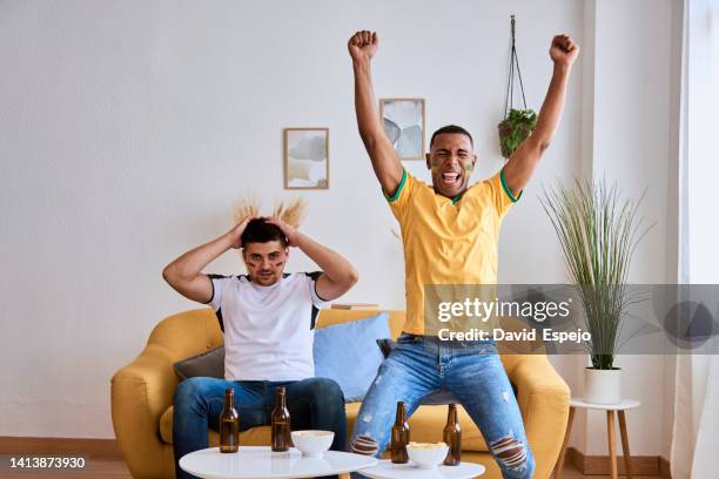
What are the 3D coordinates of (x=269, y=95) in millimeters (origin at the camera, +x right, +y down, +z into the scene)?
(-489, -783, 5152)

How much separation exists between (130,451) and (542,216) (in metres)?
2.47

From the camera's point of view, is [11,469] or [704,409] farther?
[11,469]

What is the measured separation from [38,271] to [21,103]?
94 centimetres

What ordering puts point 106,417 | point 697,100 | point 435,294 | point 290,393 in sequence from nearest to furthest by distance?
1. point 435,294
2. point 290,393
3. point 697,100
4. point 106,417

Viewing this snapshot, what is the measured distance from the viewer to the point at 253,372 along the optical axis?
12.1ft

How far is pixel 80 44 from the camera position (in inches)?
206

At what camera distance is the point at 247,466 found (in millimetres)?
2613

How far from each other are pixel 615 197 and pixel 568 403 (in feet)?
4.87

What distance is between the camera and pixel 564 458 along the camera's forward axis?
480 centimetres

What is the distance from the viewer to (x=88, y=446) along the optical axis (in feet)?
16.9

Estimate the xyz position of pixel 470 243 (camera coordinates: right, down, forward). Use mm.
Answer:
(341, 13, 2906)

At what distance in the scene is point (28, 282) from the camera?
5230 millimetres

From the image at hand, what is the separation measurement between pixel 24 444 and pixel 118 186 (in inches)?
59.1

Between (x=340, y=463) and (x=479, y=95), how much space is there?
2.91m

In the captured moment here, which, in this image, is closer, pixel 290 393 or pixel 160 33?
pixel 290 393

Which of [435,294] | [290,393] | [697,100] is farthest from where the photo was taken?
[697,100]

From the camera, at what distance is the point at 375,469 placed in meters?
2.67

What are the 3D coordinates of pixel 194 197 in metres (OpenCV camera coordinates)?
(-0.90, -0.23, 5.16)

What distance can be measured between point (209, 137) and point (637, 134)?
2270mm

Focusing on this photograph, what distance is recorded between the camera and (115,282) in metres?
5.19

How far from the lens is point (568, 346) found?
5.08m

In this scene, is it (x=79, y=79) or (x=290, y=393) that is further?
(x=79, y=79)
